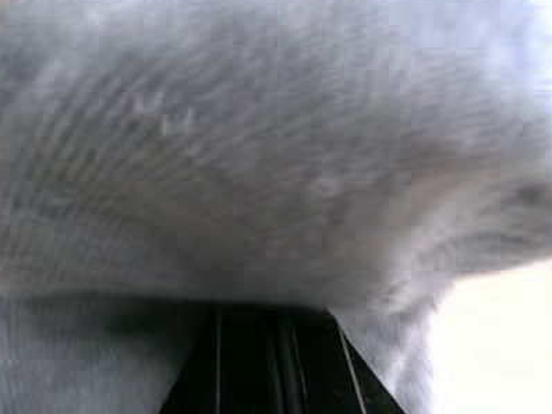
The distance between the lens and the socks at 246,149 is 5 centimetres.
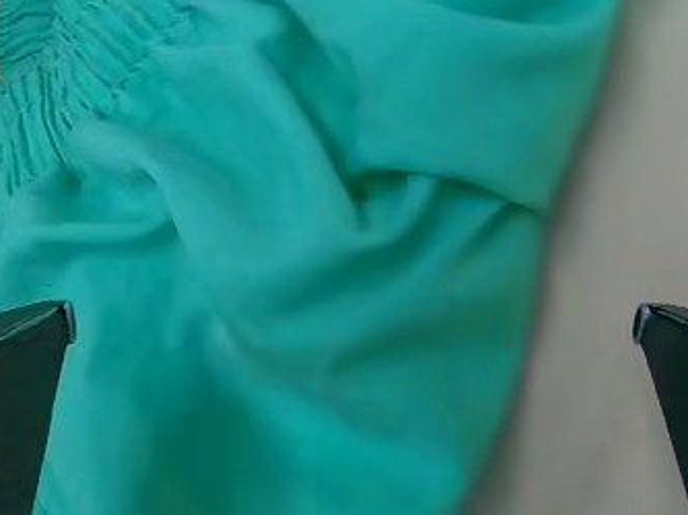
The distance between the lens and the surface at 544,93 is 11 centimetres.
